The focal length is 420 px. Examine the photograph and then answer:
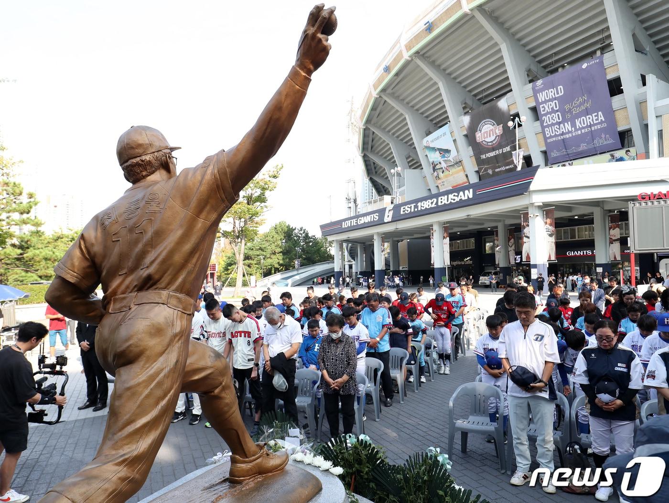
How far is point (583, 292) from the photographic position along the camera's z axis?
7648 millimetres

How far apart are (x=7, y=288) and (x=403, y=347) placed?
36.7 ft

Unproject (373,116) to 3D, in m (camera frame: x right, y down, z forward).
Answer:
(3.72, -12.86, 40.38)

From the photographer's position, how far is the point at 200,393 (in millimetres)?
2377

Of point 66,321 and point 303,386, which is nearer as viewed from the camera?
point 303,386

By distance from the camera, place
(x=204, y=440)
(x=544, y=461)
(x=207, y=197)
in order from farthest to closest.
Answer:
(x=204, y=440) → (x=544, y=461) → (x=207, y=197)

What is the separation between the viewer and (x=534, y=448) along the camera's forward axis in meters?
4.91

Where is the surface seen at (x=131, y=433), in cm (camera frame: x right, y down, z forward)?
(-87, 78, 182)

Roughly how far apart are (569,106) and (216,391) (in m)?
27.5

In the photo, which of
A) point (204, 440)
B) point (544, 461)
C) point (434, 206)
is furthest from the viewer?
point (434, 206)

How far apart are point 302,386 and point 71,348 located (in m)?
10.6

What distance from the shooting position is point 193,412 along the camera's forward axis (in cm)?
631

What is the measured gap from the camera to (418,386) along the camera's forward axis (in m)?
7.97

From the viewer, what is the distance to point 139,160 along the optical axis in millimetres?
2371

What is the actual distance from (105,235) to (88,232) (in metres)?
0.11

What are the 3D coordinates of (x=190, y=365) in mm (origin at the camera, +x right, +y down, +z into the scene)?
(-756, 596, 2219)

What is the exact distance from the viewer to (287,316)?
616 centimetres

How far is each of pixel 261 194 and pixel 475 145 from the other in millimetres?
15493

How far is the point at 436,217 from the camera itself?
26672mm

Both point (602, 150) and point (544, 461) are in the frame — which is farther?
point (602, 150)

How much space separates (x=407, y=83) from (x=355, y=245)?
2121 centimetres

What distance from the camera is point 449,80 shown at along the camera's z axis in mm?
31234

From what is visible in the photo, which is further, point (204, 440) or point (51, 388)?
point (204, 440)
